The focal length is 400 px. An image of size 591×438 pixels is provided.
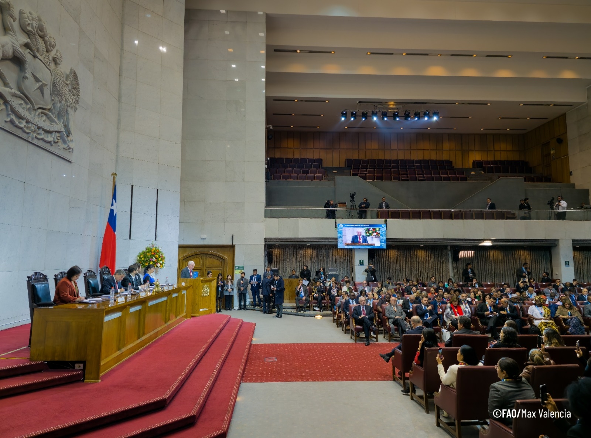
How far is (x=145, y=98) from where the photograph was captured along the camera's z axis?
502 inches

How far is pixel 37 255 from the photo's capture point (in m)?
7.70

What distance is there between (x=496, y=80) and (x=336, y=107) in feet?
26.8

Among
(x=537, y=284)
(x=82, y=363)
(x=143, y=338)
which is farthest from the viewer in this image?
(x=537, y=284)

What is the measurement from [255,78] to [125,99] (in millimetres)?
6067

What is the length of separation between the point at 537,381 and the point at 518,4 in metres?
18.5

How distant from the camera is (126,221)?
1207cm

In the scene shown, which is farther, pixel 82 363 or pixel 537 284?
pixel 537 284

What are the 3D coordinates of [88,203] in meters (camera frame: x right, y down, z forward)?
(-5.19, -0.40, 9.91)

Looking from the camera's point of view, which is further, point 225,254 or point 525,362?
point 225,254

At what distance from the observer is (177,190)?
43.9 feet

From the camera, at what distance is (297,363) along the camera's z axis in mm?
7121

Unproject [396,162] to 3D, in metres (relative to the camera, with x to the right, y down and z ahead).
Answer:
(6.42, -3.61, 25.16)

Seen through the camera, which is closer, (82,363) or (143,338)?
(82,363)

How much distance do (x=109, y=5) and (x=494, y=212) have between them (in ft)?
53.8

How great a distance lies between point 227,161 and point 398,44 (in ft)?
31.1

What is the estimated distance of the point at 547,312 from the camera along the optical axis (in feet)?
27.1

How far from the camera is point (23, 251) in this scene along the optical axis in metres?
7.25

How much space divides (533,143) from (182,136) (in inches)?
876

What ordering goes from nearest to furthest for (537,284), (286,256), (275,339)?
(275,339)
(537,284)
(286,256)

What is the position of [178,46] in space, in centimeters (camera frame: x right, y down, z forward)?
(-409, -602, 1384)

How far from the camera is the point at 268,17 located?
56.1 ft

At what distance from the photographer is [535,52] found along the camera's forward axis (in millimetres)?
18266
